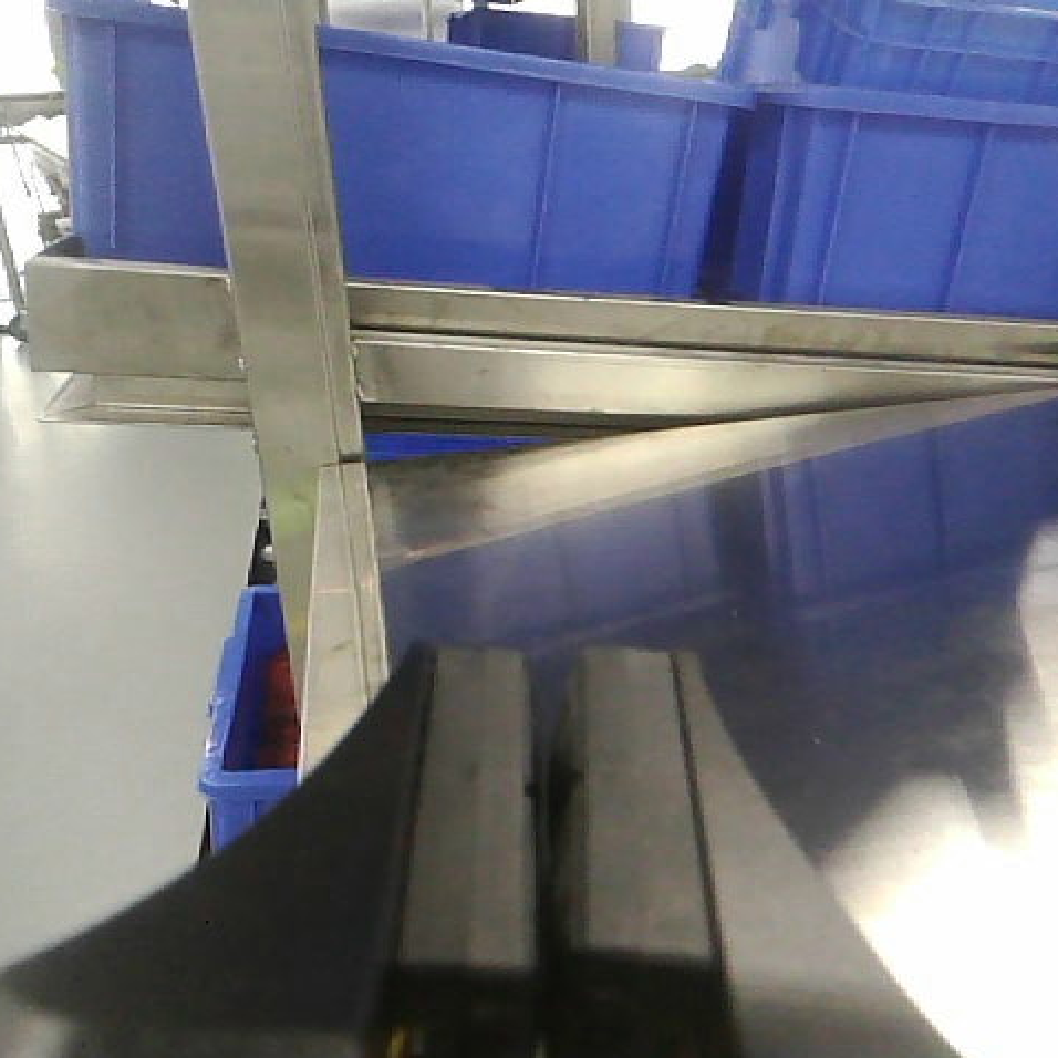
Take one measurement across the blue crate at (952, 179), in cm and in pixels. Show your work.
Physical size ≈ 14.0 cm
Edges: (941, 310), (960, 100)
Size in pixels = √((960 - 941)² + (310 - 100)²) = 211 px
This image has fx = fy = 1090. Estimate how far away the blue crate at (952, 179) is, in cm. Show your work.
Distance = focal length × physical size / size in pixels = 1090 × 14.0 / 211 = 72.3 cm
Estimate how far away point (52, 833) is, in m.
1.464
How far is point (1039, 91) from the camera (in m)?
0.745
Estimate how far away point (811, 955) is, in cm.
7.0
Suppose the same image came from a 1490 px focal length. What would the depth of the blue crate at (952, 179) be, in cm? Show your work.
Distance = focal length × physical size / size in pixels = 1490 × 14.0 / 211 = 98.9 cm
